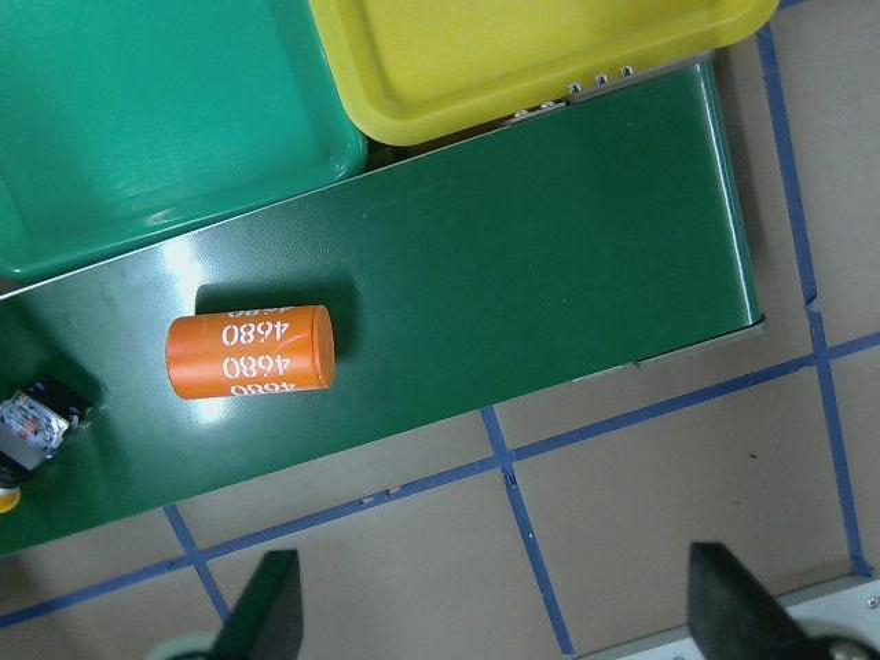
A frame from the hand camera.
Tell me the gap between the fingertips and the cylinder at column 255, row 351. I need it in cm. roughly 22.3 cm
